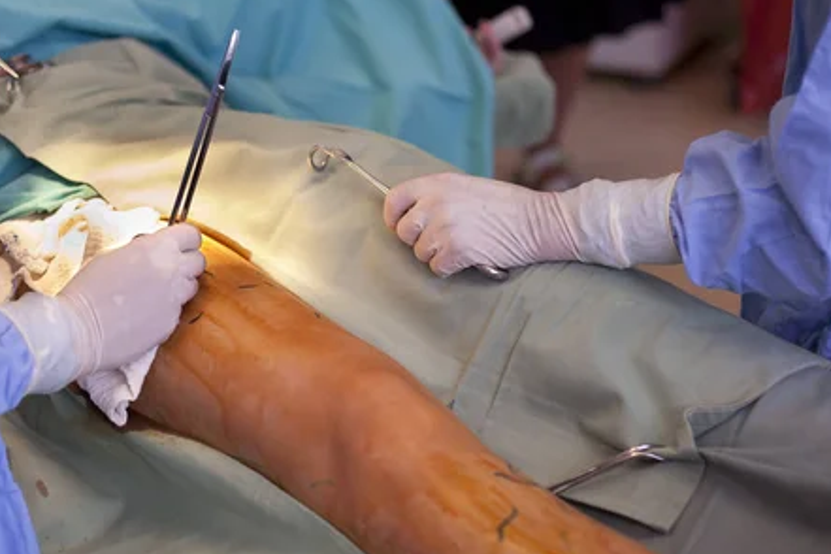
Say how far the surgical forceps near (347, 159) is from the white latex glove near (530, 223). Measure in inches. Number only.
6.2

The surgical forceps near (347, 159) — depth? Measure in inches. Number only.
48.0

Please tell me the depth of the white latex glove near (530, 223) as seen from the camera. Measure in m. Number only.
1.130

